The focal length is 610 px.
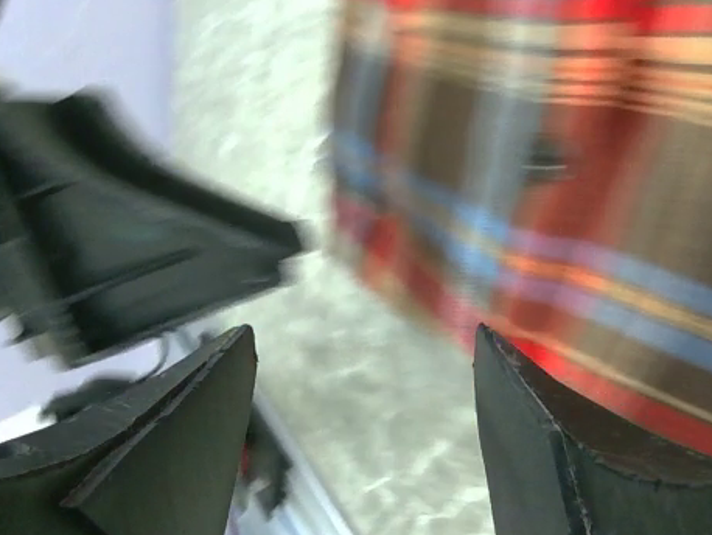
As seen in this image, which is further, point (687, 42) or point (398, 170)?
point (398, 170)

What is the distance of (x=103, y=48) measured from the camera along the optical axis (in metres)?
0.63

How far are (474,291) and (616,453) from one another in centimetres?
15.9

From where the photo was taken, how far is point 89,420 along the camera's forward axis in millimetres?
90

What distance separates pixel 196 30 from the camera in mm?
584

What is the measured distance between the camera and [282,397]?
483mm

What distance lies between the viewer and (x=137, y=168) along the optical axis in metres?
0.20

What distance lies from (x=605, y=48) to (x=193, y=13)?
0.51m

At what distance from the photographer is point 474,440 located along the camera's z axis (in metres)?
0.28

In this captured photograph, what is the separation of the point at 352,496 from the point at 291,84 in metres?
0.28

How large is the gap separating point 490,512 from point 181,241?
188 millimetres

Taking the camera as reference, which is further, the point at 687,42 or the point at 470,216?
the point at 470,216

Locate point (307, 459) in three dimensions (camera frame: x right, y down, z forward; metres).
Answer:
(-0.036, 0.141, 0.451)

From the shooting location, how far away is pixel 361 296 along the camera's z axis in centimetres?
36.4

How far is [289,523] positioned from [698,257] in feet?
1.35

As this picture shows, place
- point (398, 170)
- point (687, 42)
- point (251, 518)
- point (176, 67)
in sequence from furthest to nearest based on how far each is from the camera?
point (176, 67) > point (251, 518) > point (398, 170) > point (687, 42)

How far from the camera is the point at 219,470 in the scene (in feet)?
0.38

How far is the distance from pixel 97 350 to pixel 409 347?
16.0 cm

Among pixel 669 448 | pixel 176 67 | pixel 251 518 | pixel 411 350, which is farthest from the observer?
pixel 176 67

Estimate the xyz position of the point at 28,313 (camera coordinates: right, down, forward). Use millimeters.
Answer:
(-116, 16, 220)

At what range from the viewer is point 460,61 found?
0.22 m

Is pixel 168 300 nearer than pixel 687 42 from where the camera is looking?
No

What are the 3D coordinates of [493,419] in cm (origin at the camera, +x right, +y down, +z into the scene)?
(2.6, 2.9, 11.5)
